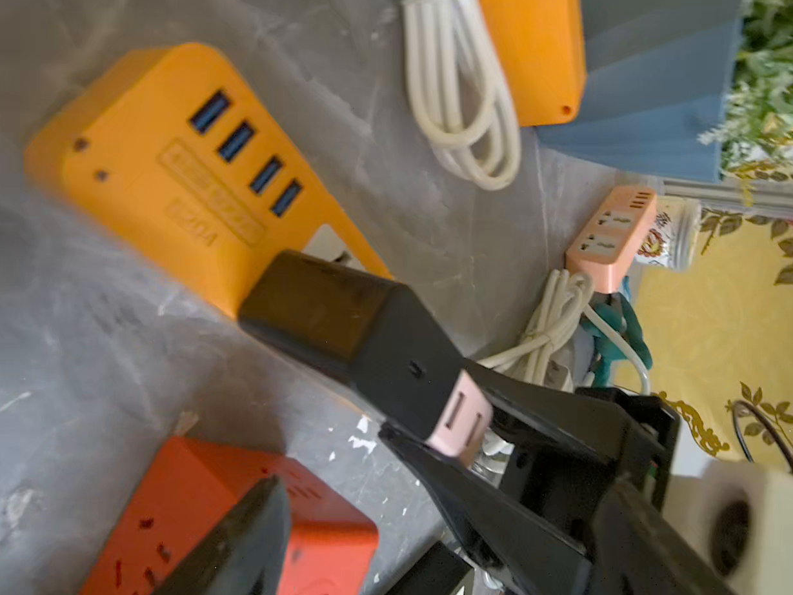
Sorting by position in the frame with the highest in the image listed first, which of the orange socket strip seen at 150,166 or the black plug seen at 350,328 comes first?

The orange socket strip.

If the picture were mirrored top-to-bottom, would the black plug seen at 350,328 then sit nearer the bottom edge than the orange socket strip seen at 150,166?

No.

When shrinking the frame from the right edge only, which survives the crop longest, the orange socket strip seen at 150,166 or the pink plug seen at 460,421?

The orange socket strip.

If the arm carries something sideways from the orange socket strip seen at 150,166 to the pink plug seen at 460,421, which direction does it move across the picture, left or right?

Right.

